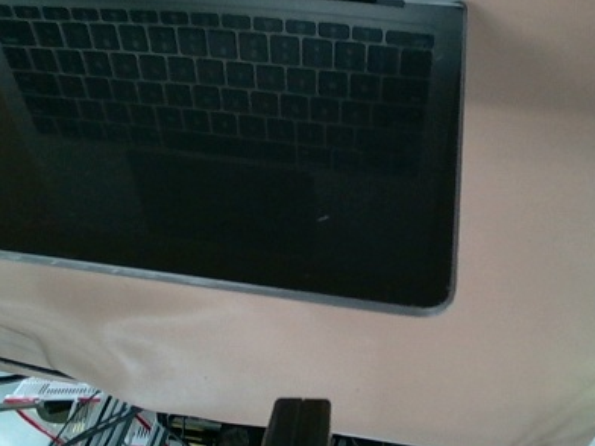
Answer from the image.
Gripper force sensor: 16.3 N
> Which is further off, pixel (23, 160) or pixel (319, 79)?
pixel (319, 79)
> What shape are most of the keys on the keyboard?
Most of the keys are roughly square with rounded corners.
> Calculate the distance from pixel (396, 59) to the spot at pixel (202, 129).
0.096 m
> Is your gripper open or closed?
It looks closed.
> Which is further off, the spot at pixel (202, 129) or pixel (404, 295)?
the spot at pixel (202, 129)
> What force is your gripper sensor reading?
My gripper force sensor reads 16.3 N.
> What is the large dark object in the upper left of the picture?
A laptop.
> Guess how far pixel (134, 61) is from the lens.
0.270 m
